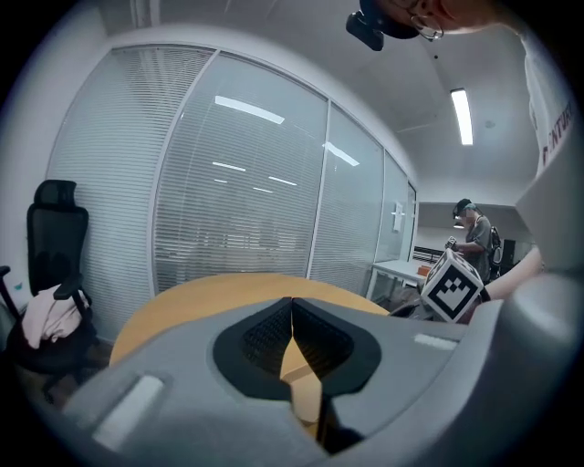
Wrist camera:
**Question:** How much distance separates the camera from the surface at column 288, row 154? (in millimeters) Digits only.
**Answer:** 942

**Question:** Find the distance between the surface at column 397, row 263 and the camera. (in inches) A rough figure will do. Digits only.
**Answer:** 72

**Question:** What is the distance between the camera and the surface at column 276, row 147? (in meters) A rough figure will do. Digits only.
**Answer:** 0.89

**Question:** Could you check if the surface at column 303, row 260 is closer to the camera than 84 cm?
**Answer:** no

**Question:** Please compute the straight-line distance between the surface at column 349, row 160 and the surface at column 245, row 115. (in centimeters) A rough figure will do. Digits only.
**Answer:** 103

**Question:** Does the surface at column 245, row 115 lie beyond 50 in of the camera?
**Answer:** no

